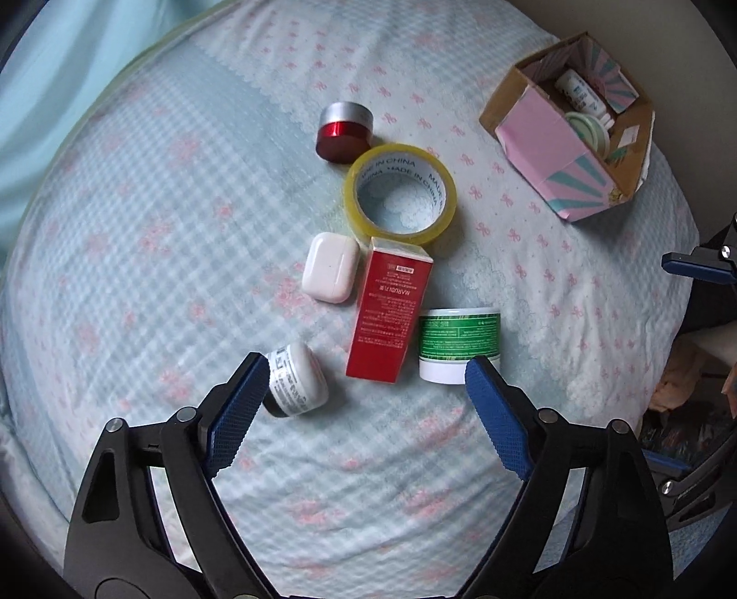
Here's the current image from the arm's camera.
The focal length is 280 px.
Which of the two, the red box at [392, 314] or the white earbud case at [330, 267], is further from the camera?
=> the white earbud case
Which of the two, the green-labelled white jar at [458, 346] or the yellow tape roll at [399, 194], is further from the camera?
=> the yellow tape roll
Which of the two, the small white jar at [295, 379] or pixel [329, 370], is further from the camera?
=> pixel [329, 370]
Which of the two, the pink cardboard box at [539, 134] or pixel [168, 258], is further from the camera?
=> pixel [168, 258]
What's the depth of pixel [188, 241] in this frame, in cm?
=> 25.4cm
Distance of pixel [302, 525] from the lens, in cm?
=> 22.5cm
